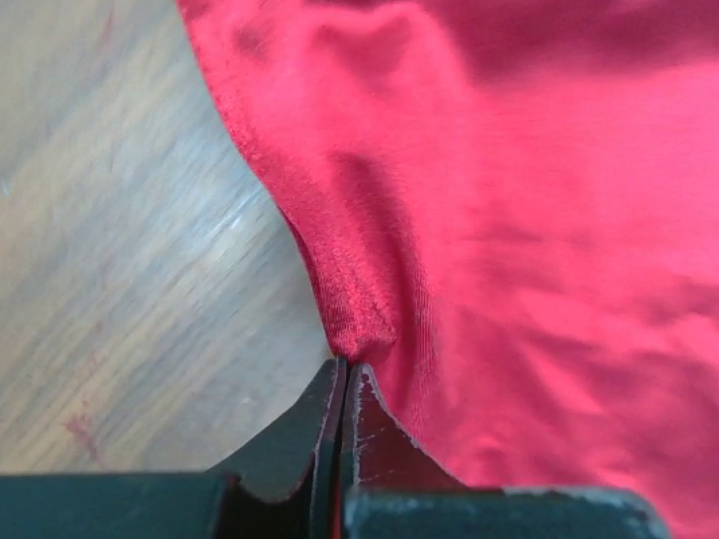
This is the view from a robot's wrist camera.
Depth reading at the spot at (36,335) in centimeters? 18.1 cm
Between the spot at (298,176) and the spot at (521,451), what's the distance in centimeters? 13.1 cm
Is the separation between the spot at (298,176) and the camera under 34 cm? yes
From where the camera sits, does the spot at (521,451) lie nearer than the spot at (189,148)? no
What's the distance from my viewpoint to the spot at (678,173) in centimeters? 16.9 cm
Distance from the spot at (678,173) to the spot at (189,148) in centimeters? 15.8 cm
